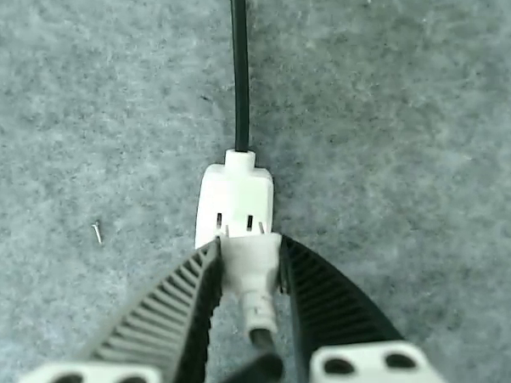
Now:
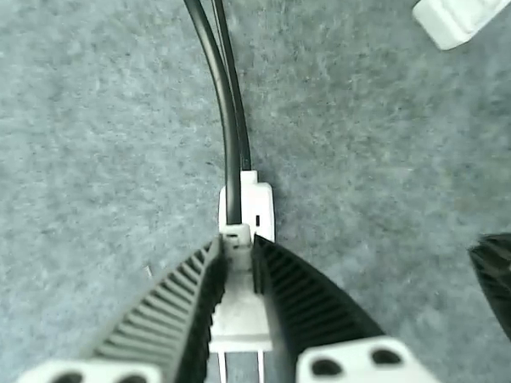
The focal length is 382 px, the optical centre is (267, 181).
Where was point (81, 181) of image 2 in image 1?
[14, 88]
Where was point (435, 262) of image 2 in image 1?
[463, 276]
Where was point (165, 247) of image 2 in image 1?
[124, 202]
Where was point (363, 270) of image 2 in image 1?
[376, 272]
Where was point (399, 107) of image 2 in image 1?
[477, 71]
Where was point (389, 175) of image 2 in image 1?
[439, 160]
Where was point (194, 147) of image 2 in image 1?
[189, 71]
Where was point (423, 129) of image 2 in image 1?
[498, 108]
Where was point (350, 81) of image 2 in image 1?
[424, 20]
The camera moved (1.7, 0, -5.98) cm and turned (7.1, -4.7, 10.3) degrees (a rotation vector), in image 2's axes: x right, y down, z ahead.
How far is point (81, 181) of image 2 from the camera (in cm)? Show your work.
In image 1: (14, 88)
Lens distortion: small
Without the rotation = (14, 88) rotated by (-7.1, 4.7, -10.3) degrees = (53, 181)
Parallax in x = 53 − 81 = -28 px
Pixels from centre = 53 − 267 = -214 px
Depth = (focal length × move right − pixels from centre × move ahead) / parallax = (382 × 1.7 − (-214) × (-5.98)) / (-28) = (649.4 − 1279.72) / (-28) = -630.32 / (-28) = 22.5 cm
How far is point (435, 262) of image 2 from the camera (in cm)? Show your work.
In image 1: (463, 276)
Lens distortion: small
Without the rotation = (463, 276) rotated by (-7.1, 4.7, -10.3) degrees = (532, 291)
Parallax in x = 532 − 435 = 97 px
Pixels from centre = 532 − 267 = 265 px
Depth = (focal length × move right − pixels from centre × move ahead) / parallax = (382 × 1.7 − 265 × (-5.98)) / 97 = (649.4 − (-1584.7)) / 97 = 2234.1 / 97 = 23.0 cm
